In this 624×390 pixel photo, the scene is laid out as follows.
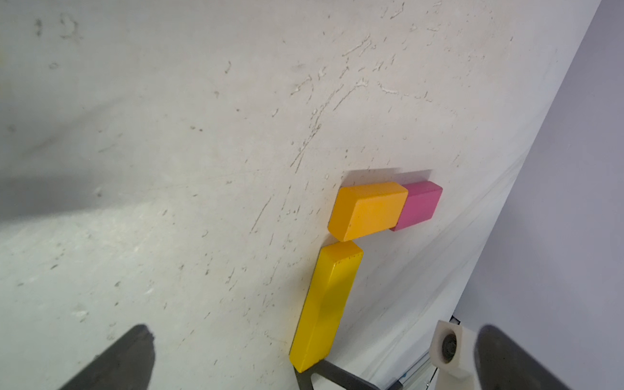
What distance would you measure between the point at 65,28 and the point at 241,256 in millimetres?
115

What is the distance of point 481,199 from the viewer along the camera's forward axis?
16.61 inches

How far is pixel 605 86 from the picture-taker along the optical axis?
45.0cm

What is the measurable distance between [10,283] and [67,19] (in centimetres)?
7.9

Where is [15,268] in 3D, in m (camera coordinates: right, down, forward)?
(-0.092, 0.021, 0.105)

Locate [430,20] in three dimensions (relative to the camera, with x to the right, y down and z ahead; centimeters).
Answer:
(7.1, -9.8, 18.4)

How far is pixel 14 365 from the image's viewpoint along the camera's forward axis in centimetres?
12.0

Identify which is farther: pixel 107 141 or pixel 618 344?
pixel 618 344

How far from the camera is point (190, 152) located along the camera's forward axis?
0.12m

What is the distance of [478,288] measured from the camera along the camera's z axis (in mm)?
621

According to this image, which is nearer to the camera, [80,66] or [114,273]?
[80,66]

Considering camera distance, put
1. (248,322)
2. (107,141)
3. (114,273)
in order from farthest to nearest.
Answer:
(248,322) → (114,273) → (107,141)

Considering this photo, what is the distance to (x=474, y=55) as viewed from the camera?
24.1 centimetres

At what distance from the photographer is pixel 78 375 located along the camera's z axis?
3.11 inches

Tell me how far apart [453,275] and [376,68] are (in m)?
0.41

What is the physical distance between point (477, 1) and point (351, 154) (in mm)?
137

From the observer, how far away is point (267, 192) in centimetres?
16.1

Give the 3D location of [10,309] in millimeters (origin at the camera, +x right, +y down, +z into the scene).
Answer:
(-97, 34, 110)

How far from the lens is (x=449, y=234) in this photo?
0.39m

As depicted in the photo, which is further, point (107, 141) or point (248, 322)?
point (248, 322)

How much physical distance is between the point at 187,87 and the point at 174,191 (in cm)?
3.9

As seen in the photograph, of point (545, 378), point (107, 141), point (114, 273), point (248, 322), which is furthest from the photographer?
point (248, 322)

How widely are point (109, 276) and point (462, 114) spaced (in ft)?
0.88
